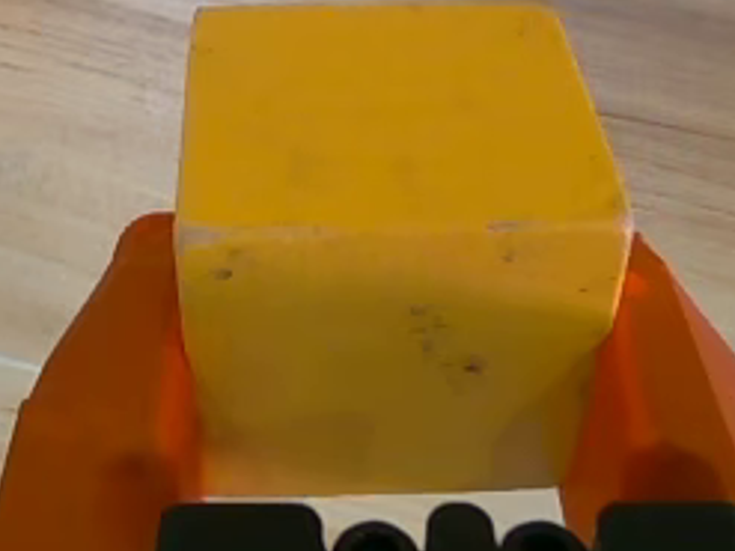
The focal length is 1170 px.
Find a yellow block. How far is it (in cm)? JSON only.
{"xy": [403, 218], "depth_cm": 10.8}
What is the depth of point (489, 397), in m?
0.121
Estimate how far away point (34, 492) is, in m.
0.099
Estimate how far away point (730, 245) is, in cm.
24.9
